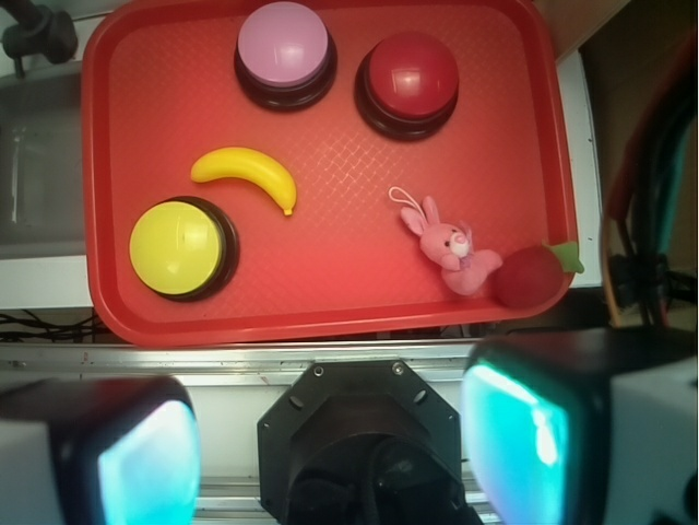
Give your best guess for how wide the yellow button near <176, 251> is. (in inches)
Around 3 in
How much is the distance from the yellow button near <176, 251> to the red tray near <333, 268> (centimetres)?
Around 12 cm
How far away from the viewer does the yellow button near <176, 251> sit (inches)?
Around 10 in
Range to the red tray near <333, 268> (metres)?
Around 0.29 m
